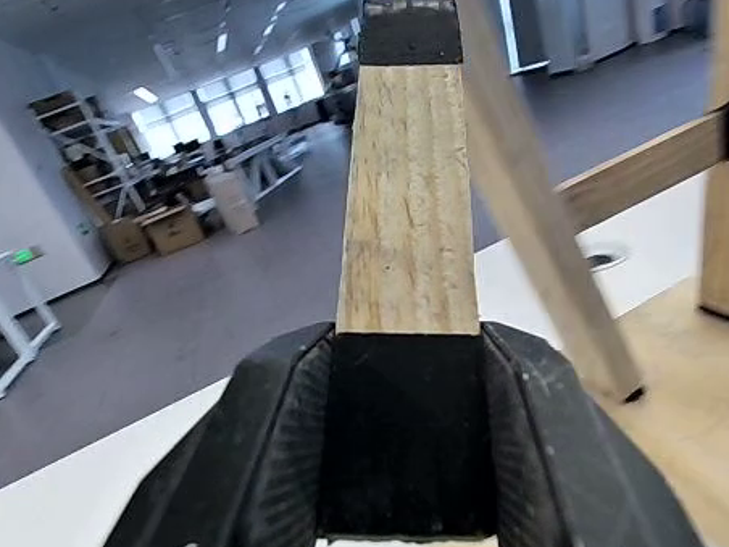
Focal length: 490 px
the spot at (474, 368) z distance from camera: 8.8 cm
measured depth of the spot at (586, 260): 21.6 cm
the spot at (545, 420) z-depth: 6.0 cm
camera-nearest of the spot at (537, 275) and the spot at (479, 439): The spot at (479, 439)
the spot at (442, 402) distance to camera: 8.5 cm
